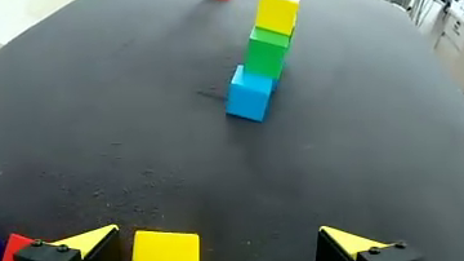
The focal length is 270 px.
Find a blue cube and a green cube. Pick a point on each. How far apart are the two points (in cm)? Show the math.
Blue cube: pixel (249, 93), depth ~ 20.4 cm
Green cube: pixel (266, 53), depth ~ 19.9 cm
Offset in the image plane ~ 3.3 cm
Depth offset = 20.4 - 19.9 = 0.5 cm
Straight-line distance = sqrt(offset in the image plane**2 + depth offset**2) = sqrt(3.3**2 + 0.5**2) = 3.3 cm
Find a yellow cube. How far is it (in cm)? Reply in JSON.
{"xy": [166, 257], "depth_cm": 11.3}
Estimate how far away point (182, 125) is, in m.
0.210
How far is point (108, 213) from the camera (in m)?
0.153
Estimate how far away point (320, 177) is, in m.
0.188
